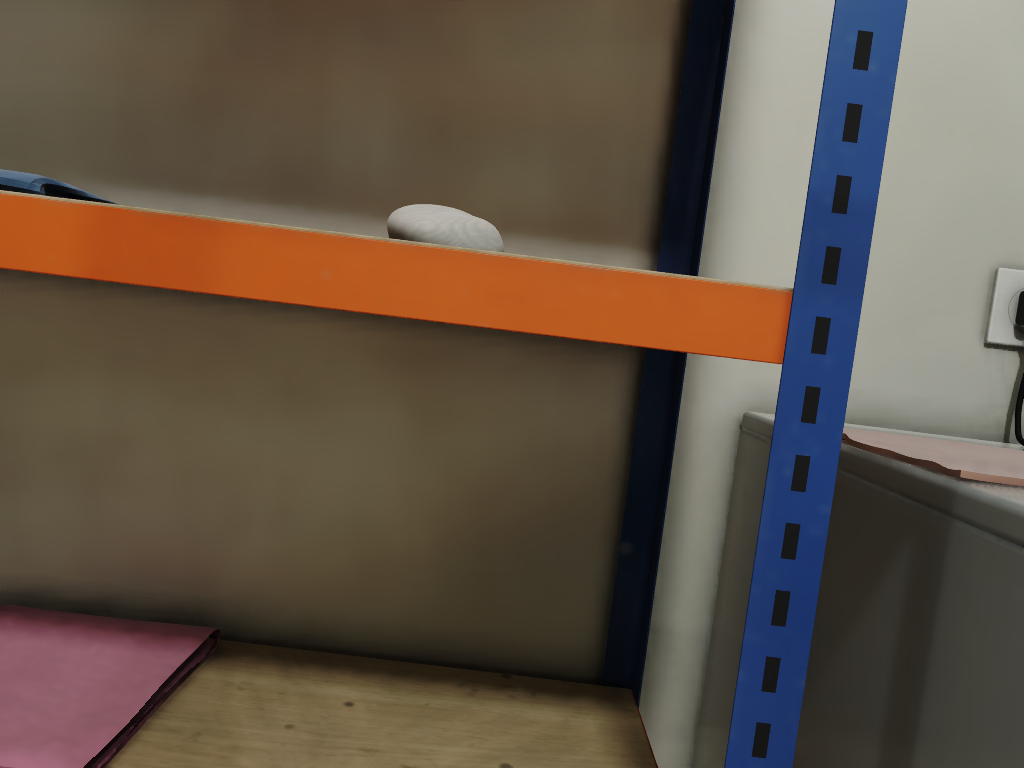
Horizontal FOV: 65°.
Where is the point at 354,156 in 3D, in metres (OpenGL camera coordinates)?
(-0.174, 0.251, -0.889)

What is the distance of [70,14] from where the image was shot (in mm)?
879

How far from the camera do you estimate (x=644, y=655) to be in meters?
0.87

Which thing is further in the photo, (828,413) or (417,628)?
(417,628)

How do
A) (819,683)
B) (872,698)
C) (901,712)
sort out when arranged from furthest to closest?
(819,683)
(872,698)
(901,712)

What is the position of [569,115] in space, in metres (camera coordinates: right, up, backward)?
(0.063, 0.296, -0.886)

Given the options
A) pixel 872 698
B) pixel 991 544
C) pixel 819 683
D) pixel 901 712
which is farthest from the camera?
pixel 819 683

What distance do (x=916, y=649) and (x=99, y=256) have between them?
1.720 feet

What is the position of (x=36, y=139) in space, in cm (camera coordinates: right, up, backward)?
(-52.5, 27.0, -88.8)

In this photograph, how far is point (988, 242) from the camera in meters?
0.90

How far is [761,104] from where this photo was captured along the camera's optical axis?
88.5 centimetres

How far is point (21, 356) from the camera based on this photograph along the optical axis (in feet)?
2.96

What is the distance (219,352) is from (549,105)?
458 millimetres

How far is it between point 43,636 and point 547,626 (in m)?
0.53

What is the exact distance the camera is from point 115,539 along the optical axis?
0.92 meters

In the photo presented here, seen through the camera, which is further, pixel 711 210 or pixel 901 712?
pixel 711 210

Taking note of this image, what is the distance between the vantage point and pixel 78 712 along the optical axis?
0.68 meters

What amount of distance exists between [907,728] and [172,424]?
76.9 centimetres

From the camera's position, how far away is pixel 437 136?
888 mm

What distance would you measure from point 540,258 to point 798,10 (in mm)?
630

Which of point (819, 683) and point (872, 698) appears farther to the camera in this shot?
point (819, 683)

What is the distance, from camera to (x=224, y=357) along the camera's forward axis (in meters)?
0.90

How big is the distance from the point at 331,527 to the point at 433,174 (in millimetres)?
413
